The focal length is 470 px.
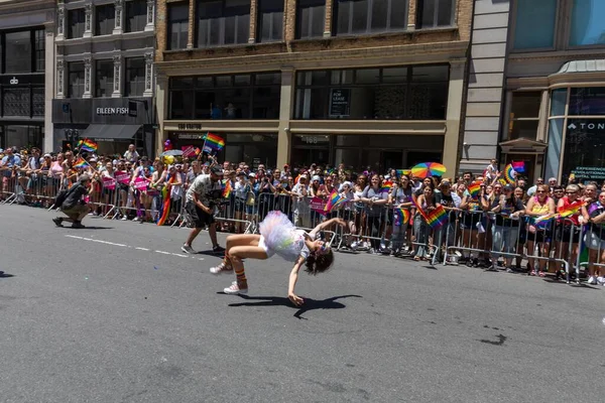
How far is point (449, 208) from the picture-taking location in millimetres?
9211

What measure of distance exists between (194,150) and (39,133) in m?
17.2

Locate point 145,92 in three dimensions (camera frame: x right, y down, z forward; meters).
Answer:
(-8.09, -5.64, 24.23)

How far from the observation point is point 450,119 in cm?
1697

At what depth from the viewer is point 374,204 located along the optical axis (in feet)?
33.0

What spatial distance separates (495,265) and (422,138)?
977 cm

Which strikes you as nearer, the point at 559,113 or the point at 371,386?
the point at 371,386

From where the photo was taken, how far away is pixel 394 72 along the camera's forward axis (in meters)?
18.3

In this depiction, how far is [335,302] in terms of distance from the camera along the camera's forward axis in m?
5.96

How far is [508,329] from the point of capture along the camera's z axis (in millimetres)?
5223

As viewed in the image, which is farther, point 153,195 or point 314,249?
point 153,195

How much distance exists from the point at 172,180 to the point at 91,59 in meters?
17.1

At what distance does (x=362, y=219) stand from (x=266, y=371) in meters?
6.72

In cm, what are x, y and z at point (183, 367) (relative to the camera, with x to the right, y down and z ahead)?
(-98, 136, 387)

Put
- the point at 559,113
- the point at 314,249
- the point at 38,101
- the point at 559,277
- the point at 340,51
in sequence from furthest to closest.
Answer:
the point at 38,101 → the point at 340,51 → the point at 559,113 → the point at 559,277 → the point at 314,249

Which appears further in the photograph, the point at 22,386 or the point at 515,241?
the point at 515,241

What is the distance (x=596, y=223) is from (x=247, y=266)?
596cm

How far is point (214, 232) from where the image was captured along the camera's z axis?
8828mm

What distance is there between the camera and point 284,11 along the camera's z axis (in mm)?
20344

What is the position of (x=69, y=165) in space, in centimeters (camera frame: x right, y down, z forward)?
(-770, -118, 1549)

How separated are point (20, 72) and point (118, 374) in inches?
1246

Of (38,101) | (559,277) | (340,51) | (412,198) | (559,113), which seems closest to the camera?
(559,277)

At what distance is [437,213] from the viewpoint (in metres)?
9.24
